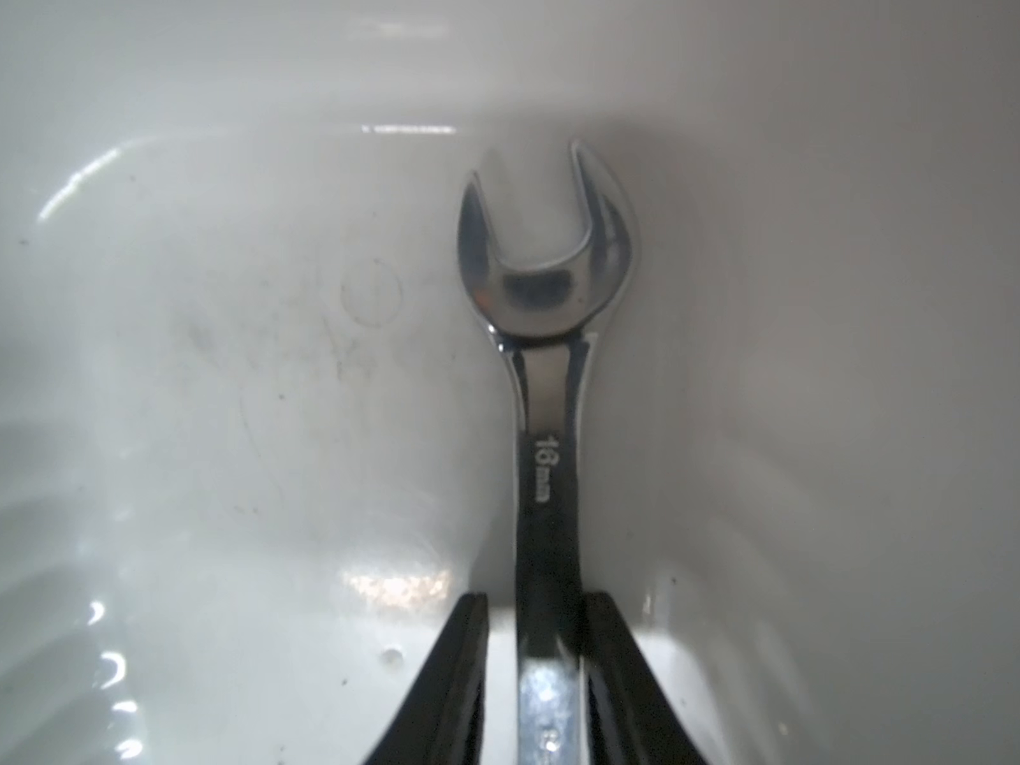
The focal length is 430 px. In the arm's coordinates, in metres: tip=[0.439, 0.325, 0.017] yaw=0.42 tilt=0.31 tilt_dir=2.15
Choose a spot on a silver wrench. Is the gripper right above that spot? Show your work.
Silver wrench: at (546, 370)
Going straight down, the gripper lands at: (511, 619)
Gap right in the picture ≈ 0.007 m
Gap up in the picture ≈ 0.054 m
Picture right, in the arm's axes = (cos(yaw), sin(yaw)) = (cos(0.42), sin(0.42)) = (0.913, 0.408)
Picture up, in the arm's axes = (-sin(yaw), cos(yaw)) = (-0.408, 0.913)
Move = gap right × picture right + gap up × picture up = 0.007 × (0.913, 0.408) + 0.054 × (-0.408, 0.913) = (-0.016, 0.052) m
Goal = tip + move = (0.439, 0.325) + (-0.016, 0.052) = (0.423, 0.377) m
Distance to move = √((-0.016)² + 0.052²) = 0.054 m
Lined up (within 0.02 m)? 0.054 ≥ 0.02, so no
